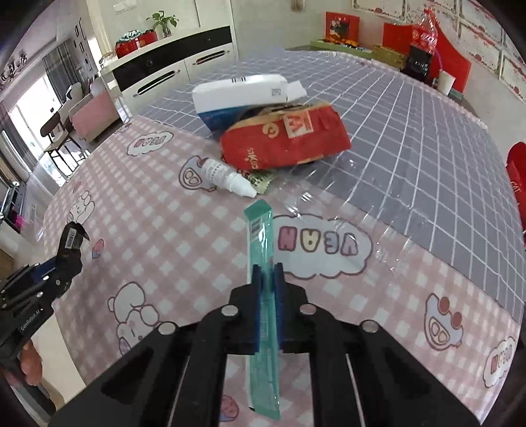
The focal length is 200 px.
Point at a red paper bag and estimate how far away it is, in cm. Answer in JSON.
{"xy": [286, 138], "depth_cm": 18.4}
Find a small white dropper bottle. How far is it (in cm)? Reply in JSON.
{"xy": [227, 177], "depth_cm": 18.5}
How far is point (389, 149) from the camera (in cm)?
22.0
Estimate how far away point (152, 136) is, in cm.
28.2
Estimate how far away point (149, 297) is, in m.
0.146
